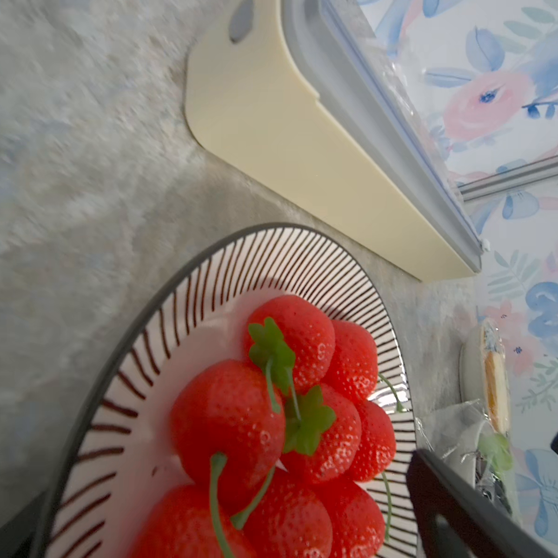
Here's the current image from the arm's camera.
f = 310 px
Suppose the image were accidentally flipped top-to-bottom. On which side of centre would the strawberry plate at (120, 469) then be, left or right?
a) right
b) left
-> b
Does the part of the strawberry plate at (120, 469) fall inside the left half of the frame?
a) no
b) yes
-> b
